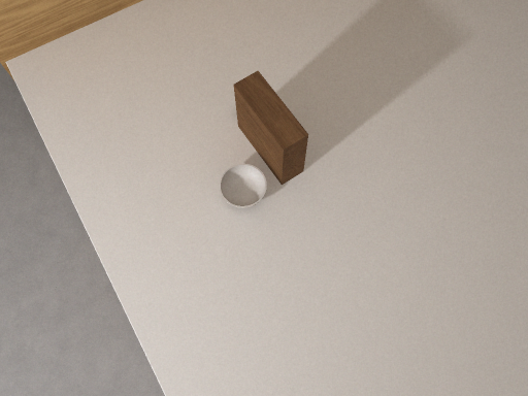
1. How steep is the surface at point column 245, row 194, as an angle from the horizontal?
~1°
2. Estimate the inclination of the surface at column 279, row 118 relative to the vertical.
~90°
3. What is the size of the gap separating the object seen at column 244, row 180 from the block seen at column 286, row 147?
~0.9 inches
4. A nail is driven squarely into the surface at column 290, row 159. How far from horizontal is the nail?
~0°
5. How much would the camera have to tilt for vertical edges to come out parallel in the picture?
~68°
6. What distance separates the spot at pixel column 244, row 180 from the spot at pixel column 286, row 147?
~6.9 inches
